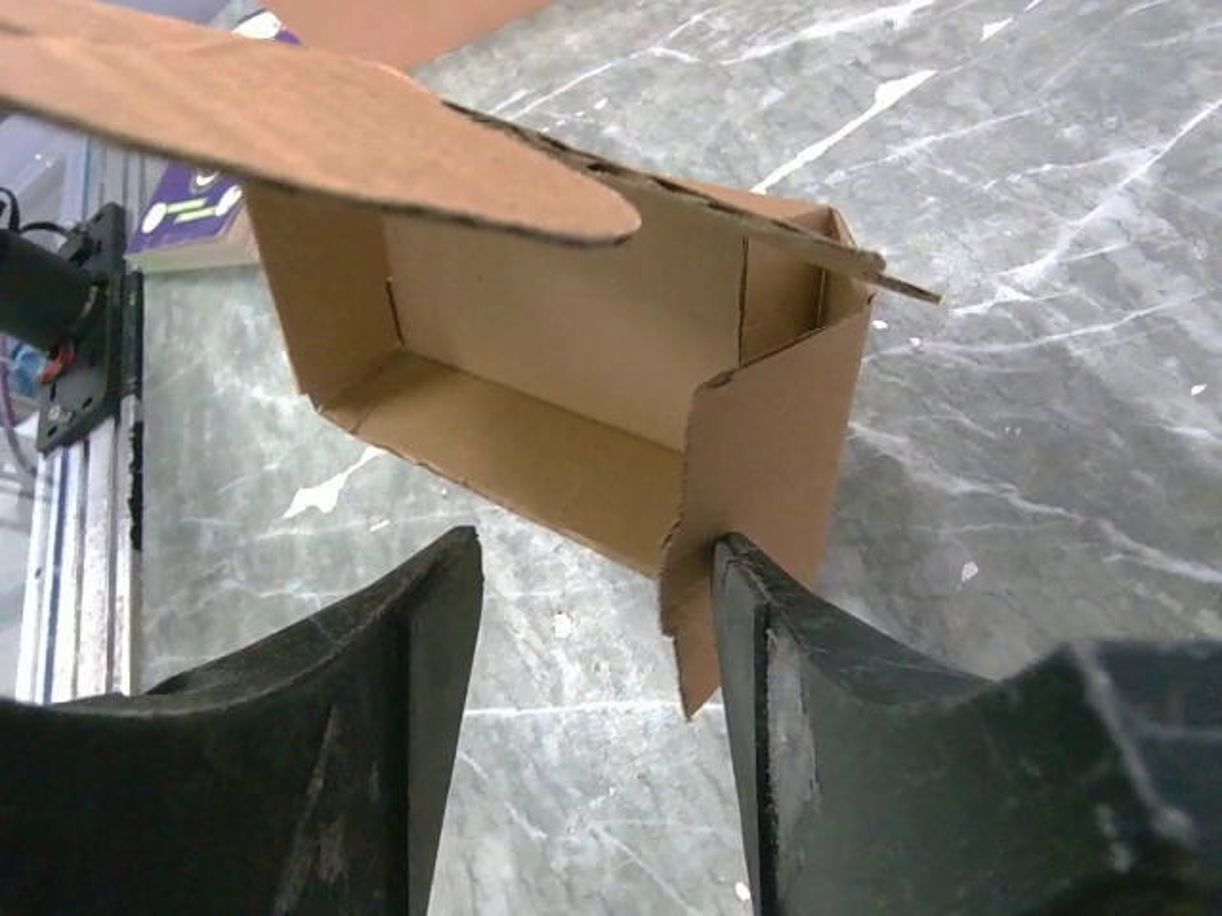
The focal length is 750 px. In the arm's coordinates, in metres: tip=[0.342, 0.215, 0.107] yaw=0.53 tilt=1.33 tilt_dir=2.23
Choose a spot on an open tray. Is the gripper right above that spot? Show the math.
Open tray: at (554, 361)
Going straight down, the gripper lands at: (763, 622)
Offset right in the image ≈ -0.054 m
Offset up in the image ≈ 0.085 m
Image right, in the arm's axes = (cos(yaw), sin(yaw)) = (cos(0.53), sin(0.53)) = (0.863, 0.506)
Image up, in the arm's axes = (-sin(yaw), cos(yaw)) = (-0.506, 0.863)
Move = offset right × image right + offset up × image up = -0.054 × (0.863, 0.506) + 0.085 × (-0.506, 0.863) = (-0.090, 0.046) m
Goal = tip + move = (0.342, 0.215) + (-0.090, 0.046) = (0.252, 0.261) m
Length of the move = √((-0.090)² + 0.046²) = 0.101 m
Lined up (within 0.02 m)? 0.101 ≥ 0.02, so no
